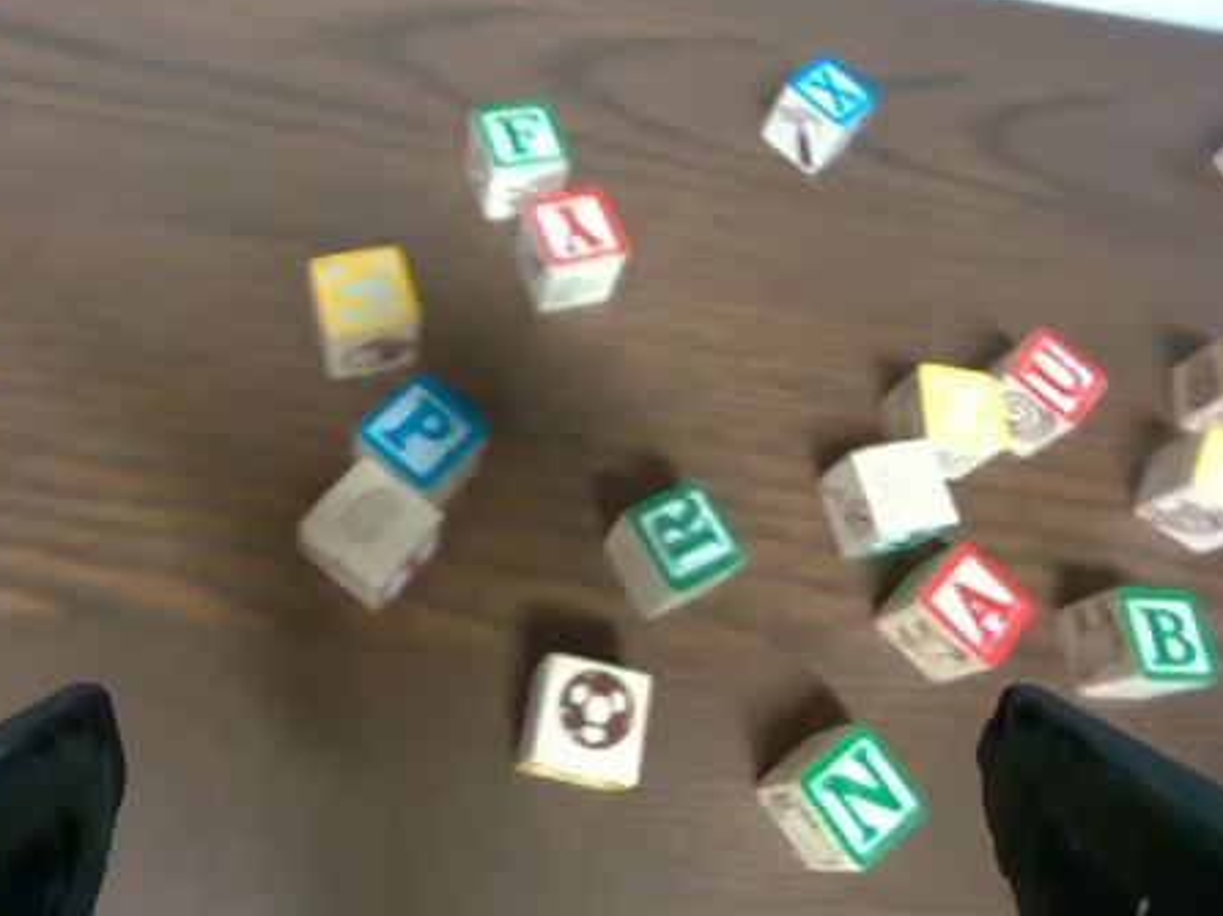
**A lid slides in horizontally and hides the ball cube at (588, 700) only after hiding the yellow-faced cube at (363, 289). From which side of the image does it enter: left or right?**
left

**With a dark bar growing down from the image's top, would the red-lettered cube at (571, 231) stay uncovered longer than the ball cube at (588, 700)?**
no

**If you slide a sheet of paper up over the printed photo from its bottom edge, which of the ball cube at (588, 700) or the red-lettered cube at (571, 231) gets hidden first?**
the ball cube

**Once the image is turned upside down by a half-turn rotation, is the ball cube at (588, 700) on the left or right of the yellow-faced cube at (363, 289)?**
left

